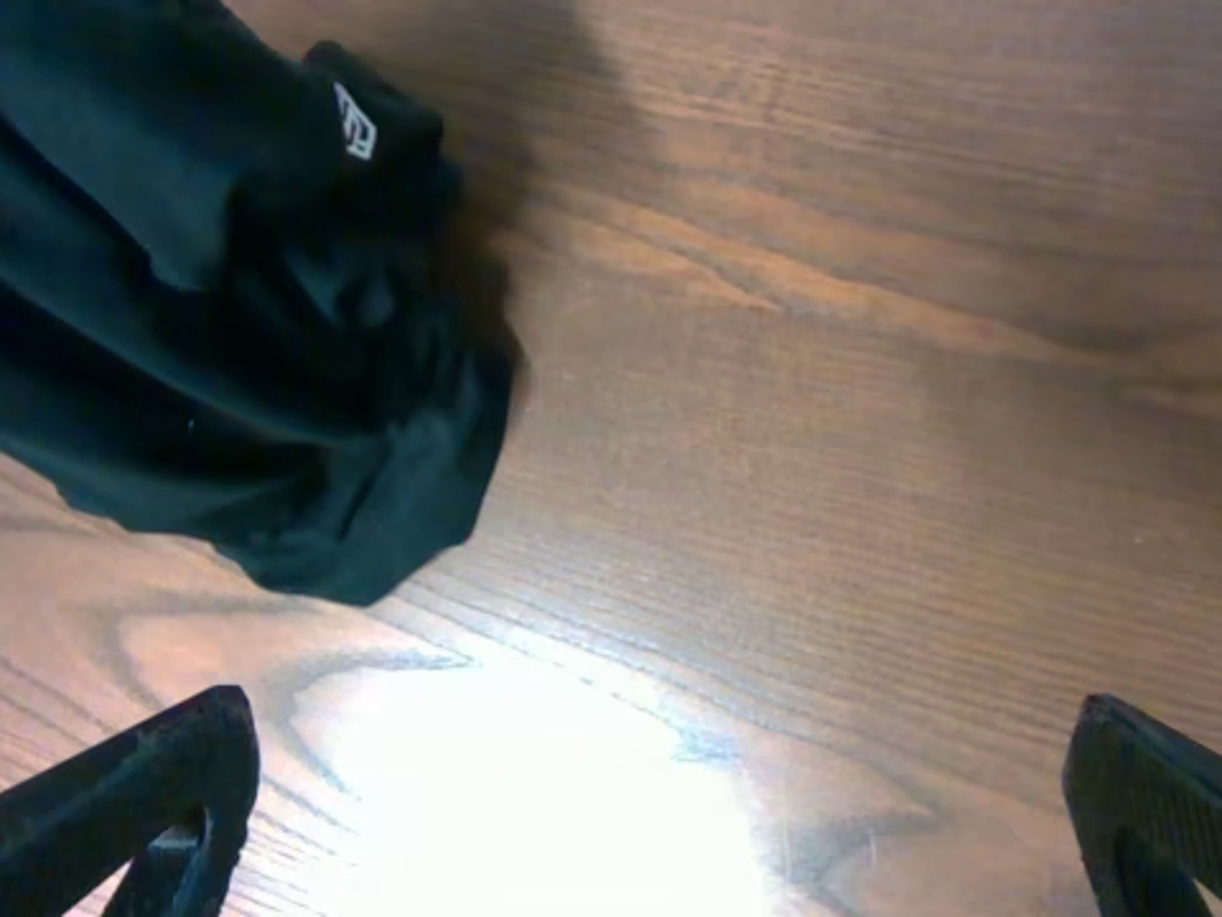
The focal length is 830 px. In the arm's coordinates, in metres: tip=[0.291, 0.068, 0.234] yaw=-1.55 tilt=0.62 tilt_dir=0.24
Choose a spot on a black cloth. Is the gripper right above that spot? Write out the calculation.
Black cloth: at (154, 199)
Going straight down, the gripper lands at: (756, 644)
Offset right in the image ≈ -0.140 m
Offset up in the image ≈ 0.115 m
Image right, in the arm's axes = (cos(yaw), sin(yaw)) = (cos(-1.55), sin(-1.55)) = (0.021, -1.000)
Image up, in the arm's axes = (-sin(yaw), cos(yaw)) = (1.000, 0.021)
Move = offset right × image right + offset up × image up = -0.140 × (0.021, -1.000) + 0.115 × (1.000, 0.021) = (0.112, 0.142) m
Goal = tip + move = (0.291, 0.068) + (0.112, 0.142) = (0.403, 0.210) m
Distance to move = √(0.112² + 0.142²) = 0.181 m
Lined up (within 0.02 m)? 0.181 ≥ 0.02, so no
